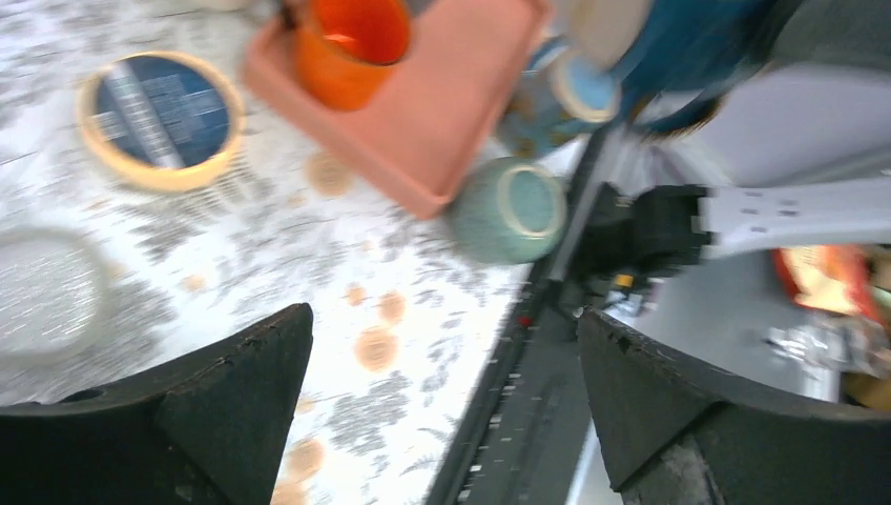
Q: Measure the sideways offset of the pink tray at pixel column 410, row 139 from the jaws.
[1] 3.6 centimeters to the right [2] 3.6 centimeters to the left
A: 2
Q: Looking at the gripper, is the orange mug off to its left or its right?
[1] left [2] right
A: 1
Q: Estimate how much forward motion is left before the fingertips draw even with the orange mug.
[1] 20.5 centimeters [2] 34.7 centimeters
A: 2
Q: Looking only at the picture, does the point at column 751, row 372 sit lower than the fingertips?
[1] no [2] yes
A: 2
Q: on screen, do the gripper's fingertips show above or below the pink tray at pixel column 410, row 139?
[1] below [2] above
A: 1
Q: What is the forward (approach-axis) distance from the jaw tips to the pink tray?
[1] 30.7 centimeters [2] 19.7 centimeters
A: 1
